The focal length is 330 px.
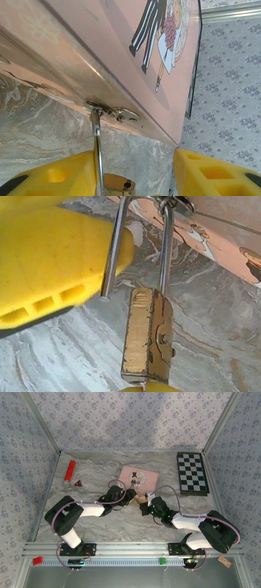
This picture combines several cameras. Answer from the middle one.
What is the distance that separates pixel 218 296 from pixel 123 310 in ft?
0.182

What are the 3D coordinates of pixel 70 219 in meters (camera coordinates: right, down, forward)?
(-0.024, -0.030, 0.130)

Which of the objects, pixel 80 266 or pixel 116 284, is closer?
pixel 80 266

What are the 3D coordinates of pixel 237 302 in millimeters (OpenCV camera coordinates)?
(54, 4, 163)

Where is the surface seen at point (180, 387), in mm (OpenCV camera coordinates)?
(24, 45, 158)

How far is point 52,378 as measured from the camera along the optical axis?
0.633ft

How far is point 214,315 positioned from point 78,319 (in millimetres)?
83

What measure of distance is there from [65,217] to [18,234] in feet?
0.063

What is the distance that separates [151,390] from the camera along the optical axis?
0.284ft

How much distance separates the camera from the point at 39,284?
0.119m

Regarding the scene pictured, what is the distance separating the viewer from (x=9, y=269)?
121mm

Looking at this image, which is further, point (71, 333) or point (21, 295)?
point (71, 333)

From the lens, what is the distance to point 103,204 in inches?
9.43

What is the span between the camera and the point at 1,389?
20.6 centimetres

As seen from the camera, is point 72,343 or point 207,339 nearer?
point 207,339

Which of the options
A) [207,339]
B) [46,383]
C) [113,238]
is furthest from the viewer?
[46,383]

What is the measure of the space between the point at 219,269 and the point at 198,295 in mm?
18

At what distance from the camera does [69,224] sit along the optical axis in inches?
5.09

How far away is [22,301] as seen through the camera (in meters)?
0.117

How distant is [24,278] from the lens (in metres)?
0.120

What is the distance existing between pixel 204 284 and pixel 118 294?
53 millimetres

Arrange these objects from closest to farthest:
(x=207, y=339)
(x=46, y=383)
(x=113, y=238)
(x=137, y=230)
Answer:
(x=113, y=238), (x=207, y=339), (x=46, y=383), (x=137, y=230)

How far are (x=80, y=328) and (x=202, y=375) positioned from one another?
0.080 metres
